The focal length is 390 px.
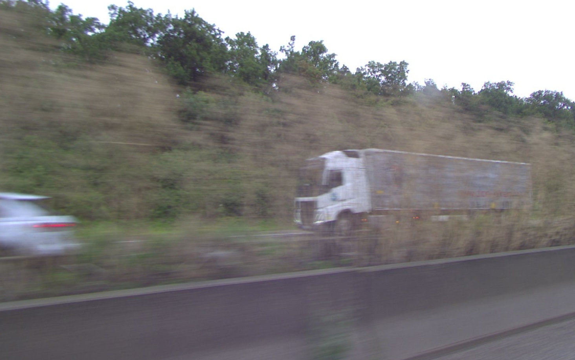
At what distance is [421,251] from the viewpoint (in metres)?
4.16

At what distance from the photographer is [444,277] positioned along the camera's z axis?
394 centimetres

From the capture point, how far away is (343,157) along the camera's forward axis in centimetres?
449

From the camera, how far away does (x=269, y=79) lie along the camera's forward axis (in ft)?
13.4

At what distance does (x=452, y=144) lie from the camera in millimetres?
4693

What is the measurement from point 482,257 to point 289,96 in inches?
109

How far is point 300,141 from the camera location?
14.7 feet

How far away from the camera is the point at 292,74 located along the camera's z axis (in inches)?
155

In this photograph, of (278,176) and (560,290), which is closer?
(278,176)

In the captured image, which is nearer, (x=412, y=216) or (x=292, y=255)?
(x=292, y=255)

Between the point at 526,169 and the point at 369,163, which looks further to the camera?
the point at 526,169

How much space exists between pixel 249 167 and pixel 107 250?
142 centimetres

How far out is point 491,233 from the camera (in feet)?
16.5

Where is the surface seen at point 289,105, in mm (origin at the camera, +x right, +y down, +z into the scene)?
(27, -708, 3866)

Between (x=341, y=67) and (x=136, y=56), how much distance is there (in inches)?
84.4

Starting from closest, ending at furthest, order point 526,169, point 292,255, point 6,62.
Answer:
point 6,62
point 292,255
point 526,169

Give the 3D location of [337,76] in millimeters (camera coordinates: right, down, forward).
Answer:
(592, -1171, 4568)

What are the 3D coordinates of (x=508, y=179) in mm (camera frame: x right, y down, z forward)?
(2818, -11, 4814)

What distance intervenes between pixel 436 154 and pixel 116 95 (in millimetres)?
3376

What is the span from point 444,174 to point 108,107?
4025mm

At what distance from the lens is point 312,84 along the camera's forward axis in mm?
4186

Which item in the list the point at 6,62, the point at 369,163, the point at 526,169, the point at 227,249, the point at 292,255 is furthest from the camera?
the point at 526,169

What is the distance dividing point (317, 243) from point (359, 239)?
1.76ft
